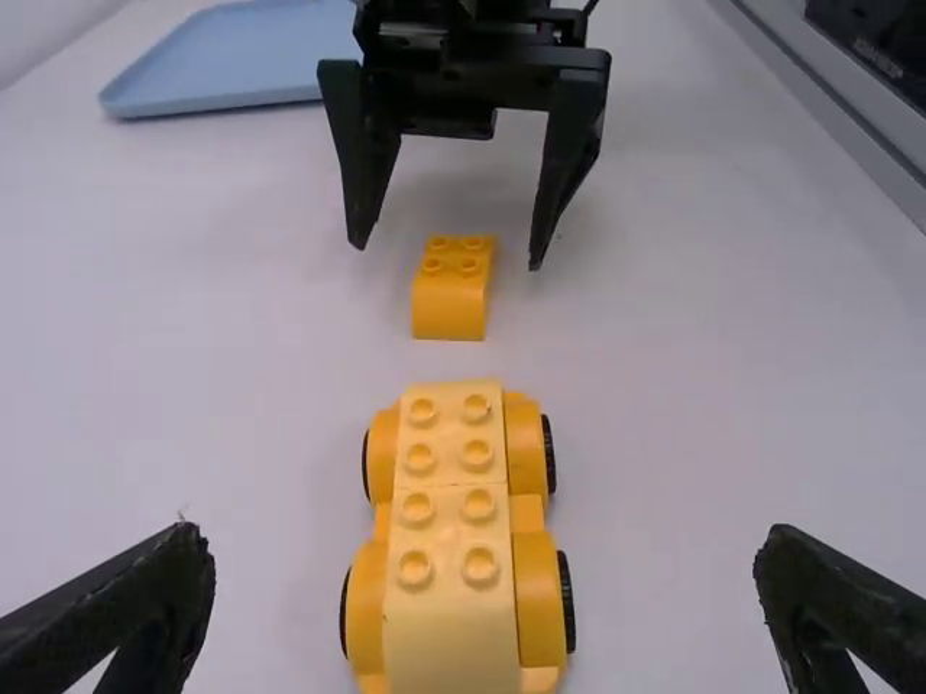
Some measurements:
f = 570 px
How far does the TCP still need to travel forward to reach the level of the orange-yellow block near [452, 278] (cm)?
16.4 centimeters

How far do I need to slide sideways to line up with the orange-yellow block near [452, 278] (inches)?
left 0.4 inches

